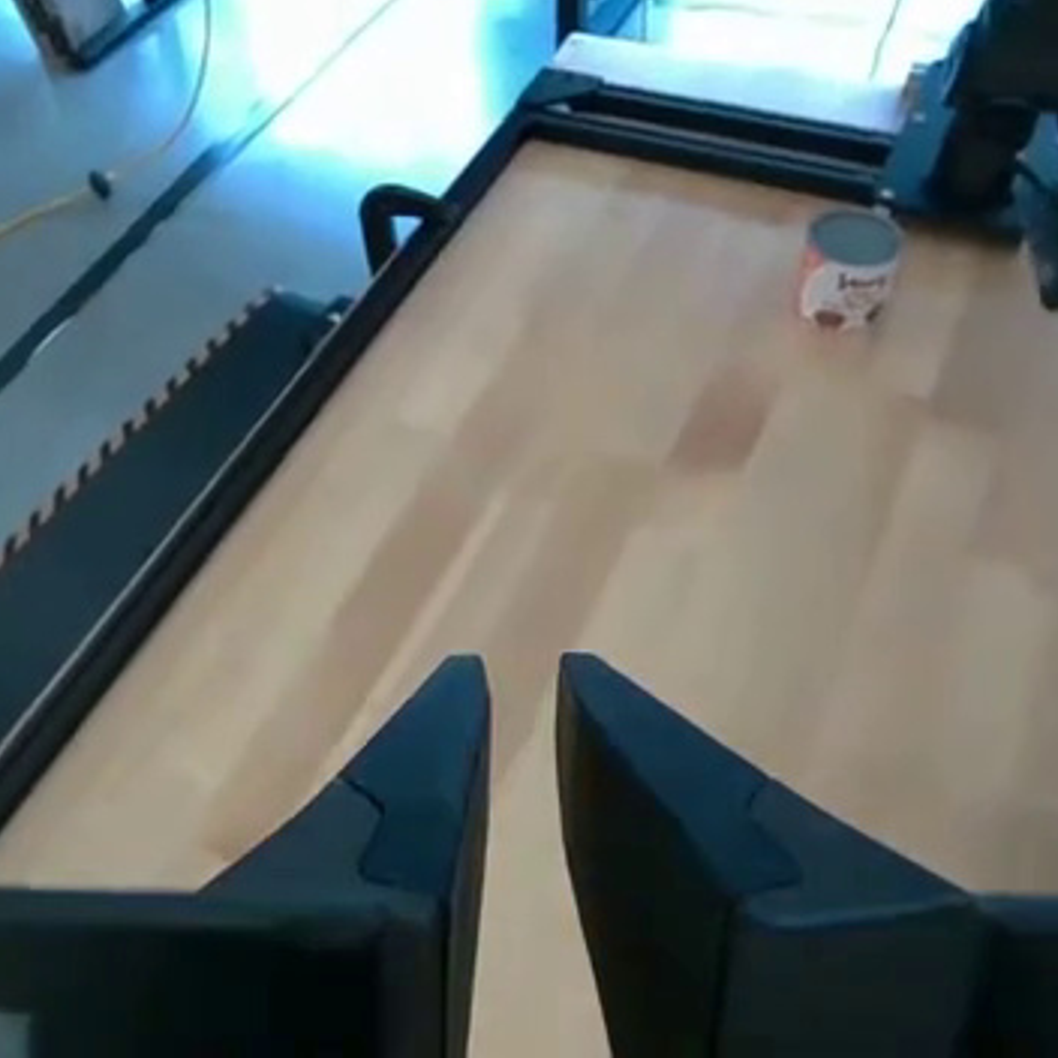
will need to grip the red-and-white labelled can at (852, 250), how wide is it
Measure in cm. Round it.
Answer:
~6 cm.
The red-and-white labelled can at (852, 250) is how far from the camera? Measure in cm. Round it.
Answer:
~66 cm.
